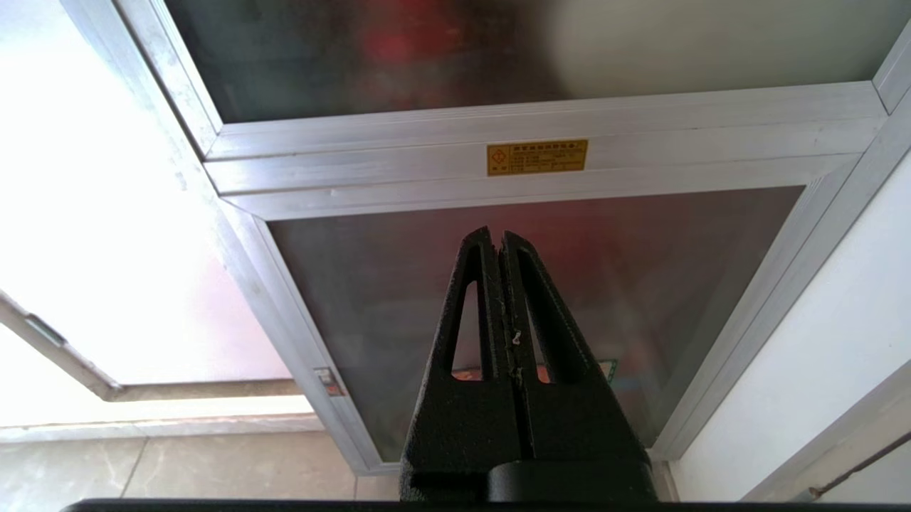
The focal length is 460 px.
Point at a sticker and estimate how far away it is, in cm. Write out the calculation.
Pixel: (555, 155)
Edges: (487, 160), (586, 154)
Span in pixels = √((586 − 487)² + (160 − 154)²) = 99 px
Physical span ≈ 8.9 cm
Depth = focal length × physical span / span in pixels = 460 × 8.9 / 99 = 41.4 cm
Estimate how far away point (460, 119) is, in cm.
39.6
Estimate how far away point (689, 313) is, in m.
0.59
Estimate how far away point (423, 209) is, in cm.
46.4
